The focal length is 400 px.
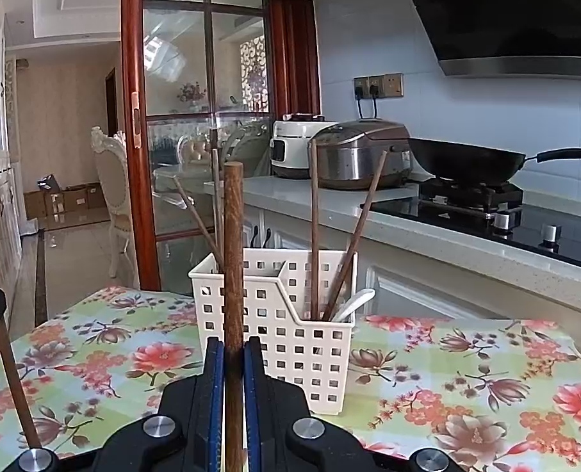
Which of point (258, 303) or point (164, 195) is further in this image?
point (164, 195)

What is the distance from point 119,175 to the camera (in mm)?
2340

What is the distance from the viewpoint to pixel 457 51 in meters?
1.02

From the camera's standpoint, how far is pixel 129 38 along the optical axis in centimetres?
131.1

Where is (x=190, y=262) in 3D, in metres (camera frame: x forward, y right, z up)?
(1.702, -0.438, -0.118)

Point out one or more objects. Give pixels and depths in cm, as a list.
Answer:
- pale spoon [351, 303]: 35.6 cm
- white perforated basket [294, 335]: 34.9 cm

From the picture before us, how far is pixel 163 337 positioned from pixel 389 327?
323 millimetres

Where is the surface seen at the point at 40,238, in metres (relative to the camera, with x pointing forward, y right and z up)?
(3.965, -2.908, -0.006)

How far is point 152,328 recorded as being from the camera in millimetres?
549

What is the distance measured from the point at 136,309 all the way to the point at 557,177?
1130mm

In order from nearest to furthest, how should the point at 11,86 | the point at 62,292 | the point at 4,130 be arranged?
the point at 62,292, the point at 4,130, the point at 11,86

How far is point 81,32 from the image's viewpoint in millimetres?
3933

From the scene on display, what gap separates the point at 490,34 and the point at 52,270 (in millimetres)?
3376

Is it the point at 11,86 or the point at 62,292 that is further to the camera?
the point at 11,86

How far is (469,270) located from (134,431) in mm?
666

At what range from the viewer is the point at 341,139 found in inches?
46.35

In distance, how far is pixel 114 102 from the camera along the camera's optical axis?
17.559 feet

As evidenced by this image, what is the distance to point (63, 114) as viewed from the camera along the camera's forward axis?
4.96m
